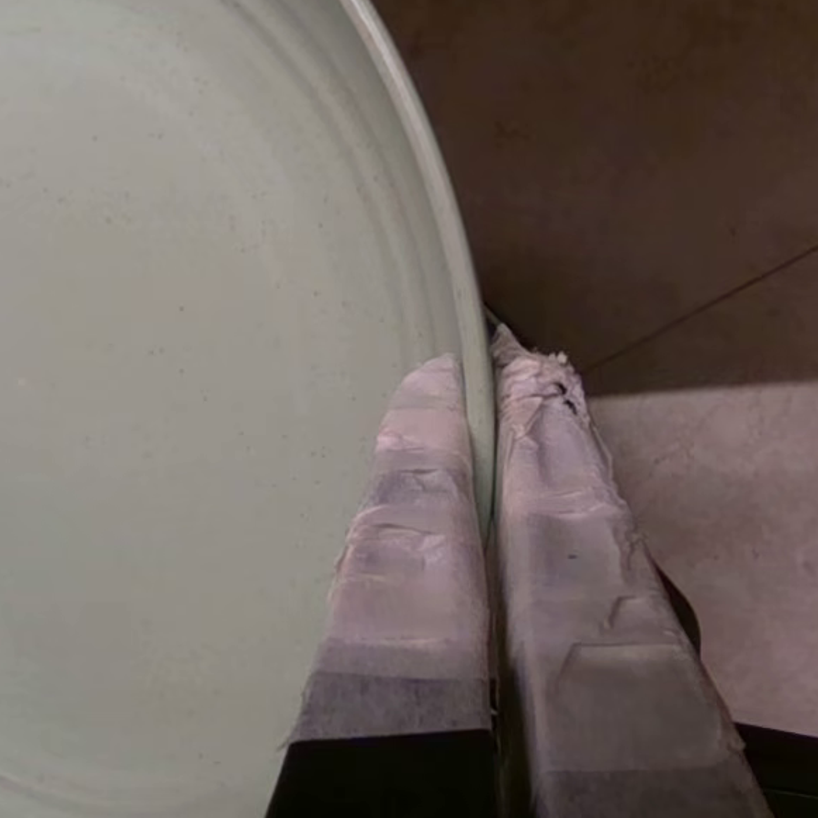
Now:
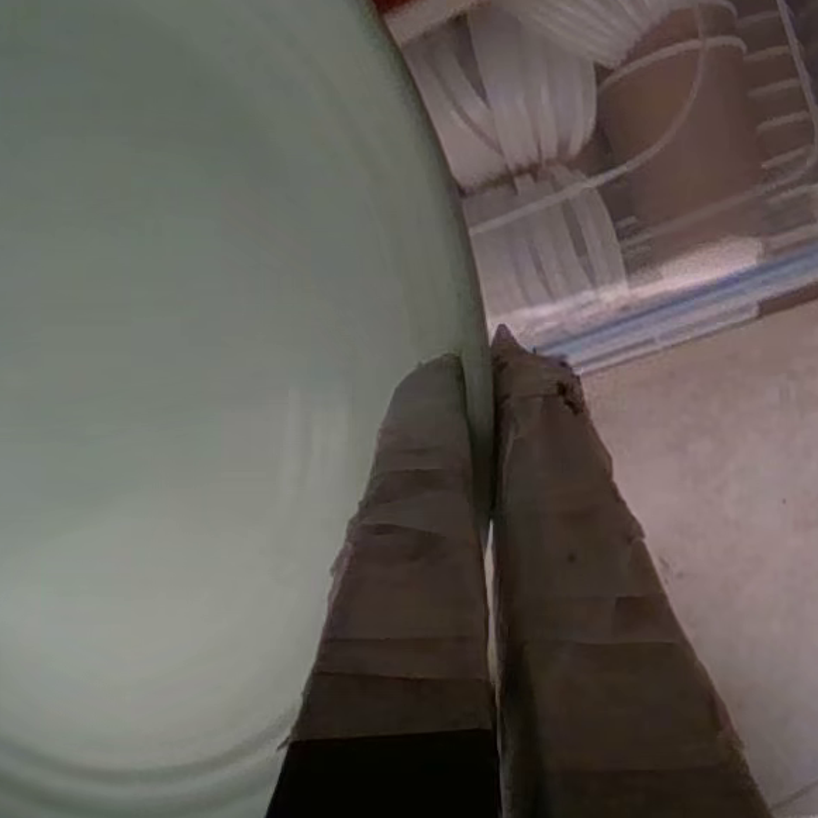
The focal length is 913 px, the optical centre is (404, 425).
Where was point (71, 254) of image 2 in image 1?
out of view
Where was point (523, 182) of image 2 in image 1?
out of view
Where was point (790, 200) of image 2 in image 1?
out of view
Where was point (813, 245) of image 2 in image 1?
out of view
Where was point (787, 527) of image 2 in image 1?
[628, 91]
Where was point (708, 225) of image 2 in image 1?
out of view
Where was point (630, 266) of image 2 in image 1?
out of view
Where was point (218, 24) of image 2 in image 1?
out of view
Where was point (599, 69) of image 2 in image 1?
out of view
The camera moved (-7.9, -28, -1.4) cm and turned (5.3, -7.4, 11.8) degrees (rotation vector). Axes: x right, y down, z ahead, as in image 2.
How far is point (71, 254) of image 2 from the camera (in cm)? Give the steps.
In image 1: out of view, so can't triangulate
Depth by eye ≈ 17.2 cm
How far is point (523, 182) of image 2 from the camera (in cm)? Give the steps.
In image 1: out of view, so can't triangulate
Depth by eye ≈ 41.9 cm
